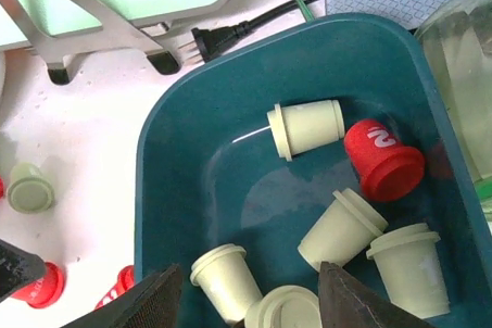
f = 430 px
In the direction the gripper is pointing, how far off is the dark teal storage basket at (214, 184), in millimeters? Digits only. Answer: 132
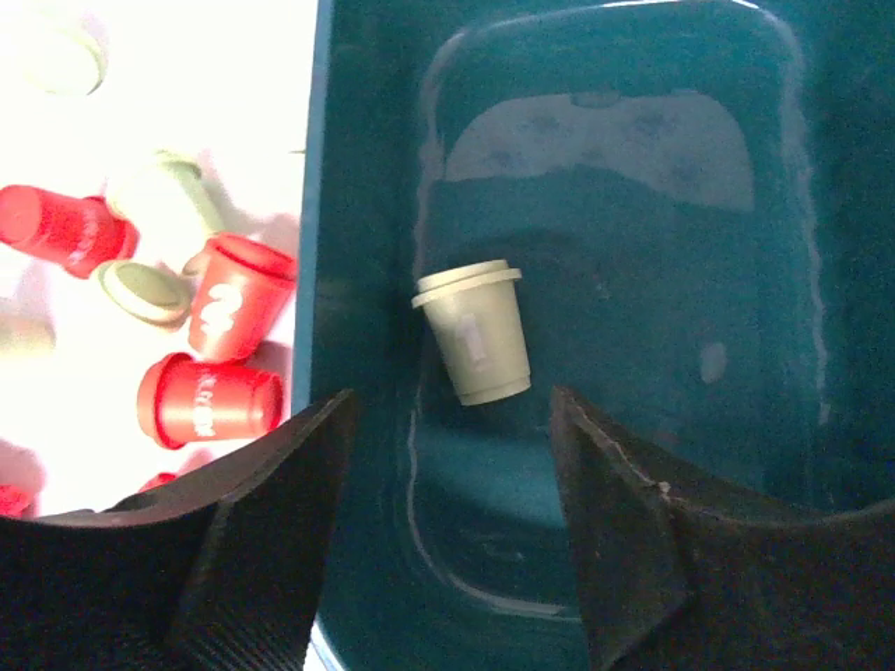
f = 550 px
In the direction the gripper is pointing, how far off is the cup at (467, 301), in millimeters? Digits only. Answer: 40
